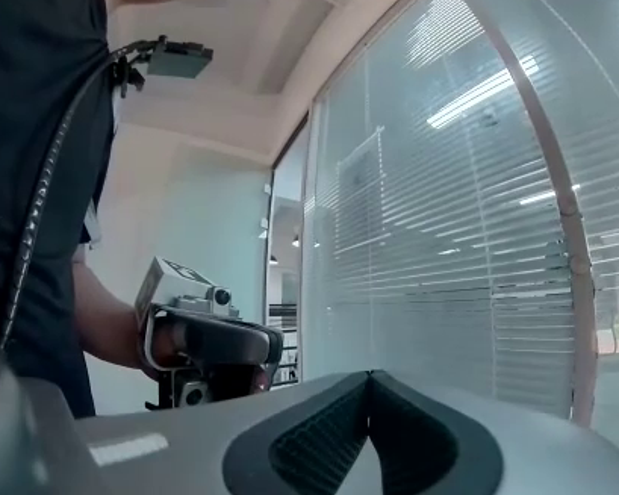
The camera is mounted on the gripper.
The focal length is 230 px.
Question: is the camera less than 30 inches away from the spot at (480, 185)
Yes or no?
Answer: yes

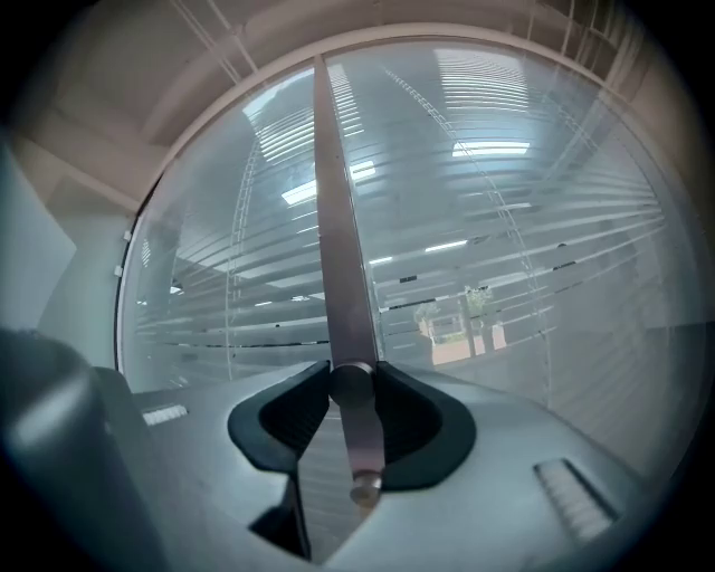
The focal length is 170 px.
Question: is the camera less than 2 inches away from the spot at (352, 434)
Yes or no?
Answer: no

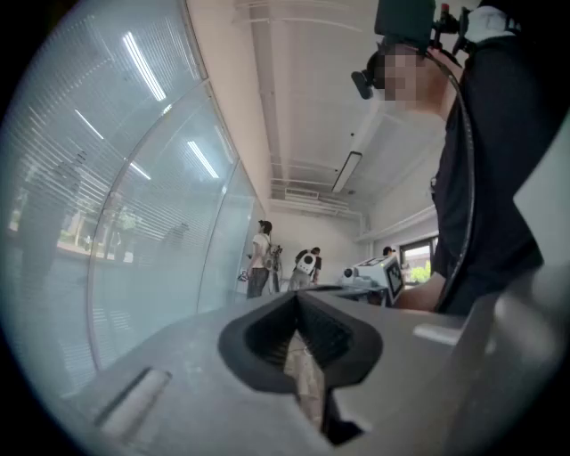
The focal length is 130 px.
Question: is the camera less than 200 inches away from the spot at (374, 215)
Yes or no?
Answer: yes

